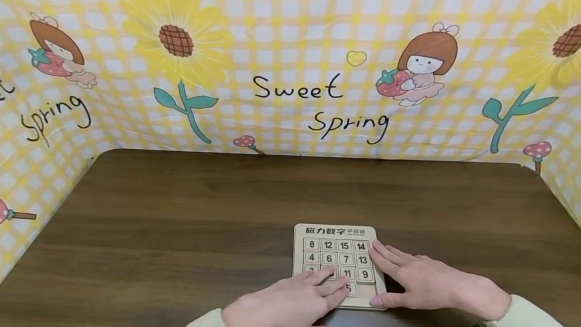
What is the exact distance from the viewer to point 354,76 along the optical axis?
58.2 centimetres

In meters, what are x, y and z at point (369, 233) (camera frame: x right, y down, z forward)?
(0.142, 0.141, 0.583)

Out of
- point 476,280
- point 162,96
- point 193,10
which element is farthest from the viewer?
point 162,96

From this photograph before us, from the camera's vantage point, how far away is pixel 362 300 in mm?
484

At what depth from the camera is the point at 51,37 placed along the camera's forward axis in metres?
0.55

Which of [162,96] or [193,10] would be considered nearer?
[193,10]

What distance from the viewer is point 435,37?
0.54 meters

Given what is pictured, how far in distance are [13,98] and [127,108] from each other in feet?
0.58

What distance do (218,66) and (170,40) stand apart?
0.08m

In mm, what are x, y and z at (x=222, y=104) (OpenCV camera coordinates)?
(-131, -124, 631)

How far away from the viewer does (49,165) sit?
625mm

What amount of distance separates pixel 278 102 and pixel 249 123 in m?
0.09

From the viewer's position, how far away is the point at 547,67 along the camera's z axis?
58.0cm

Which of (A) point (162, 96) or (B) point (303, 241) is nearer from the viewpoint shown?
(B) point (303, 241)

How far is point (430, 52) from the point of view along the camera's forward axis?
55.5 cm

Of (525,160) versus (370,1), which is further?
(525,160)

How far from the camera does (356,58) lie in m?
0.55

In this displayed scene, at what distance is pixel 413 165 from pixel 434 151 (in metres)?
0.06

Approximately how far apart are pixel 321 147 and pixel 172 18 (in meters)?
0.39

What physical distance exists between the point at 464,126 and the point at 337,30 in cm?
34.7

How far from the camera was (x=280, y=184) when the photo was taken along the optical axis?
27.06 inches

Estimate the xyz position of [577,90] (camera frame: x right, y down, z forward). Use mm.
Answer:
(520, -145, 619)

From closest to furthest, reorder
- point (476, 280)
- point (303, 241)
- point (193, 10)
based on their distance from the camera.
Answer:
1. point (476, 280)
2. point (193, 10)
3. point (303, 241)
